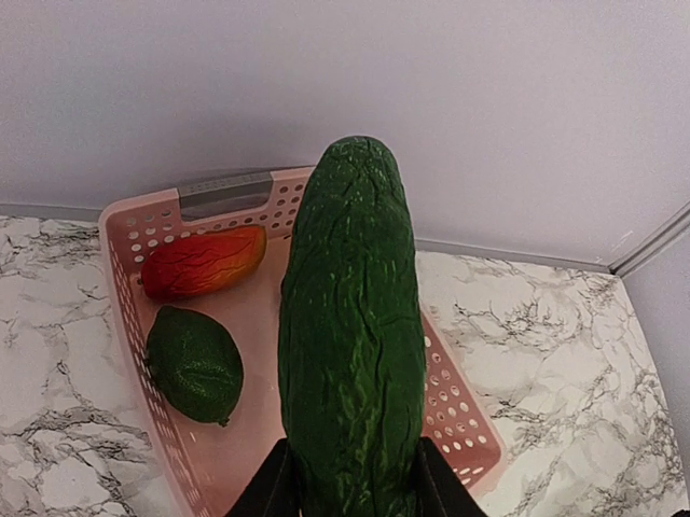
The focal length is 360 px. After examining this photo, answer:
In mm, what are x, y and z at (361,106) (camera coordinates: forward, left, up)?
(284, -8, 133)

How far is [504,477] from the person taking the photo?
30.1 centimetres

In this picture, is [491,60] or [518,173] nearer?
[491,60]

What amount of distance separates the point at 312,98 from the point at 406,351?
245mm

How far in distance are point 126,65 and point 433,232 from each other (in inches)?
14.80

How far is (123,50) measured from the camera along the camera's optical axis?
0.655 feet

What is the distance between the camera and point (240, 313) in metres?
0.30

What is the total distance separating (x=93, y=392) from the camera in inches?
8.83

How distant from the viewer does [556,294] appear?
482mm

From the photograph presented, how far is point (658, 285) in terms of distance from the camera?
0.55 meters

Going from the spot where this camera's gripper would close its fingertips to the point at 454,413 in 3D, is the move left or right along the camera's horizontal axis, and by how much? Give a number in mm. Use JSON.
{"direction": "right", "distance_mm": 80}

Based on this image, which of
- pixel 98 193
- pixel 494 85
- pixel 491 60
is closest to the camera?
pixel 491 60

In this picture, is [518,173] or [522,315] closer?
[518,173]

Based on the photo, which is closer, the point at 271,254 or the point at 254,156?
the point at 254,156

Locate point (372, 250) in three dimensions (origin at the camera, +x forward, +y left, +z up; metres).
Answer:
(0.097, -0.006, 0.004)

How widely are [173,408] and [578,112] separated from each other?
1.524 ft

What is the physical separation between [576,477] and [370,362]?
1.391ft

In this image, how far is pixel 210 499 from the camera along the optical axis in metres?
0.21

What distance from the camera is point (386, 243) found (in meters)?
0.10

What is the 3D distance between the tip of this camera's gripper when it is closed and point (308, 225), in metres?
0.07

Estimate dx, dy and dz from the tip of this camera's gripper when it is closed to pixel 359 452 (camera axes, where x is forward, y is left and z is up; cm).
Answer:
(-1.7, -0.1, 1.0)

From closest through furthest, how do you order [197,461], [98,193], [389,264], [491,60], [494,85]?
[389,264] → [197,461] → [491,60] → [494,85] → [98,193]

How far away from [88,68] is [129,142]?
7.9cm

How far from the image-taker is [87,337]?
24.4 cm

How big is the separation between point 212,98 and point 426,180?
0.736 feet

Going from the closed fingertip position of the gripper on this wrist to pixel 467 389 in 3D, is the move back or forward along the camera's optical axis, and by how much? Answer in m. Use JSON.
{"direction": "forward", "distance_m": 0.156}

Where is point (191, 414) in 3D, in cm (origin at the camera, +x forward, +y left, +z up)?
(21.8, 10.9, -10.1)
